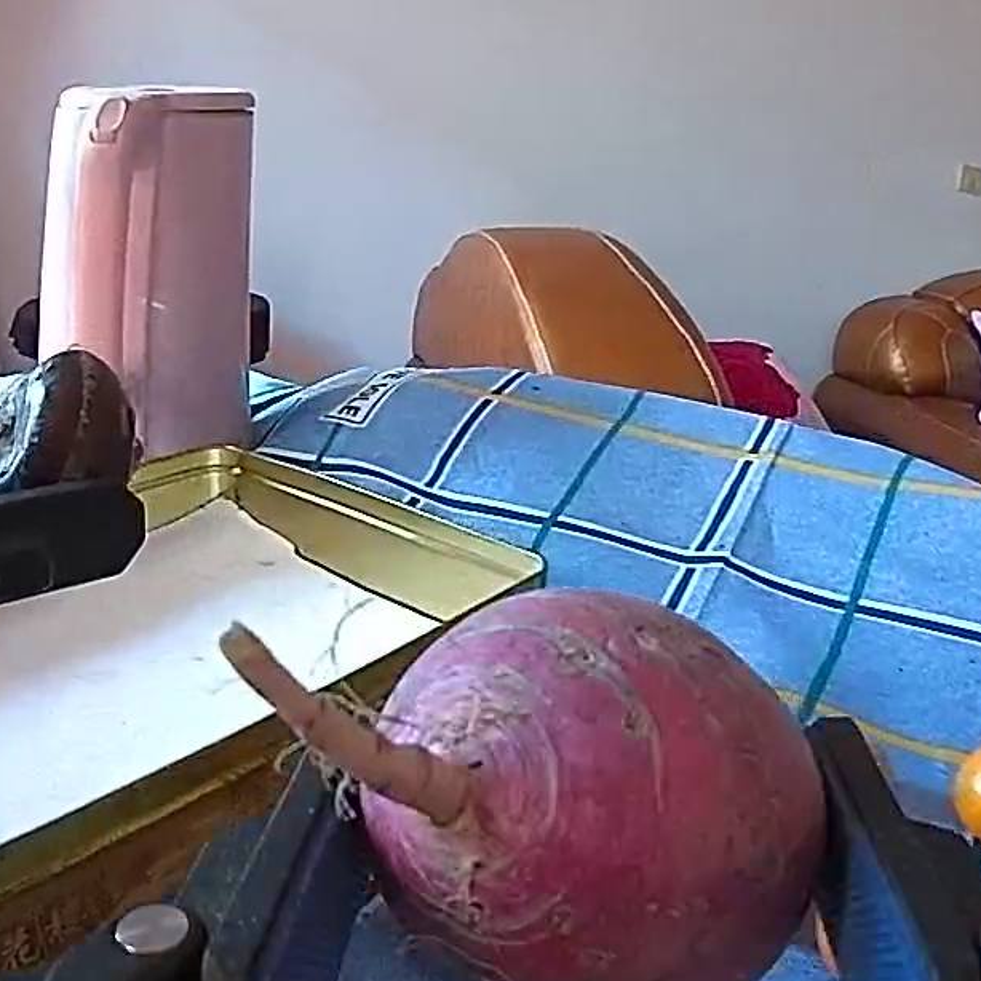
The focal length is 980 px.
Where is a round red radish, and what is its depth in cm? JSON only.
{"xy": [596, 833], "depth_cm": 8.4}
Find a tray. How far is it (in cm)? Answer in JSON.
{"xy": [397, 529], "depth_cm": 41.0}
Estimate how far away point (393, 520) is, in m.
0.409
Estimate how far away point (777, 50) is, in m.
2.559
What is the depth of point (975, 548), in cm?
43.4
